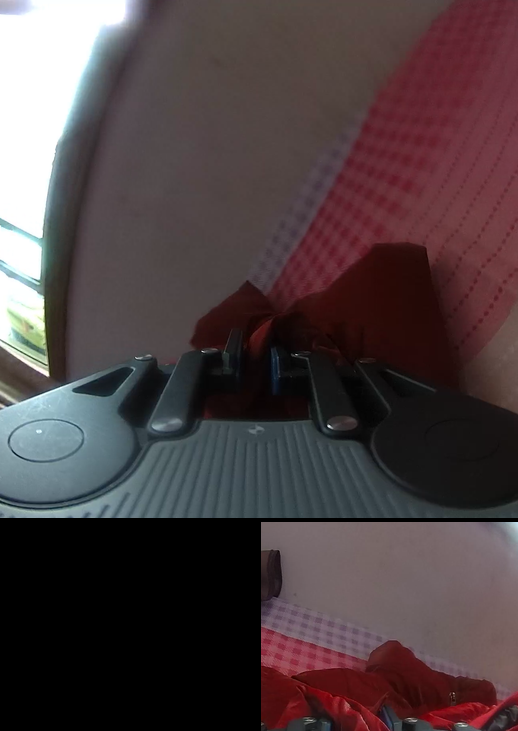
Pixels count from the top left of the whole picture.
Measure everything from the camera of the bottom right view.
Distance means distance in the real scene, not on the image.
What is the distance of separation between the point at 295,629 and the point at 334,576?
13.5 centimetres

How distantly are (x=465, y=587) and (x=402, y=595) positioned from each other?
5.66 inches

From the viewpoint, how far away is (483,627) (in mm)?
526

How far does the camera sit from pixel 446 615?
1.680ft

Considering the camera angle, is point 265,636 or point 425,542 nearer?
point 265,636

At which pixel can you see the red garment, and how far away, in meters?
(362, 693), 0.261 meters

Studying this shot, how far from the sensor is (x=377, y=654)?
1.150 feet

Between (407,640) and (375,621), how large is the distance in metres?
0.087

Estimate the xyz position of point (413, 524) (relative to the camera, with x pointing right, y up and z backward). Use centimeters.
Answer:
(5.2, 20.6, -43.7)

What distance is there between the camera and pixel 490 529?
0.444 meters

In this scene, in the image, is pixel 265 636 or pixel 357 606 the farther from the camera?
pixel 357 606

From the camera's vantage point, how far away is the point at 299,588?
0.451 meters

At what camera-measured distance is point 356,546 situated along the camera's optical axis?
440 mm

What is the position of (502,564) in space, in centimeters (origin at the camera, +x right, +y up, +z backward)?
(25.8, 14.5, -47.3)

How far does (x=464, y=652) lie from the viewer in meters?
0.549

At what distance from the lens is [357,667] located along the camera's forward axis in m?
0.387

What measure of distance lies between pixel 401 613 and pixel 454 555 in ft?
0.561
